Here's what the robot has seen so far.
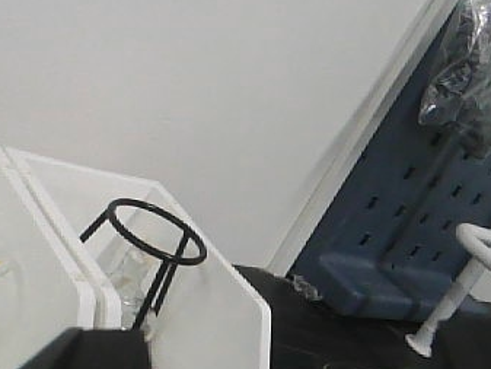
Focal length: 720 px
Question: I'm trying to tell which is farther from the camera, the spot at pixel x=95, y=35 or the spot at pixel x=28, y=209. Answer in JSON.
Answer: {"value": "spot at pixel x=95, y=35"}

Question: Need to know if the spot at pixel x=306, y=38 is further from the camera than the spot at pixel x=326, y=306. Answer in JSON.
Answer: {"value": false}

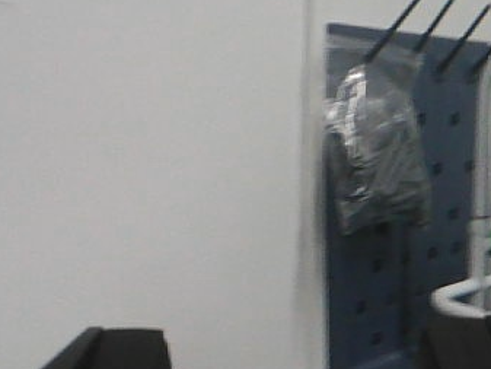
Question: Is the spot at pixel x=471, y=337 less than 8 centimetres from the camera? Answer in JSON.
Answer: {"value": false}

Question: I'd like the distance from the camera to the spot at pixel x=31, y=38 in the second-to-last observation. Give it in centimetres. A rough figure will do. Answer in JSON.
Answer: {"value_cm": 63}

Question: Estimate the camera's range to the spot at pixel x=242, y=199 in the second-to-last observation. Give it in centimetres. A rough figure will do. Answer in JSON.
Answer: {"value_cm": 87}

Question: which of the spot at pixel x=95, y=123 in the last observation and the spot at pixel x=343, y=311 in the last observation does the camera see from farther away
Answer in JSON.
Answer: {"value": "spot at pixel x=343, y=311 in the last observation"}

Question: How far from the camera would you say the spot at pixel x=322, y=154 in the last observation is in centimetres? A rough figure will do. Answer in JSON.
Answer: {"value_cm": 96}

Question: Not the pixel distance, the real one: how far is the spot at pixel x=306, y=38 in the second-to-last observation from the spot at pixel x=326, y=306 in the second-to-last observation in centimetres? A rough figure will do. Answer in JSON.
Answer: {"value_cm": 35}

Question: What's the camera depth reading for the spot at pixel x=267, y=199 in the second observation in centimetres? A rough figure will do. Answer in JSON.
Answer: {"value_cm": 96}

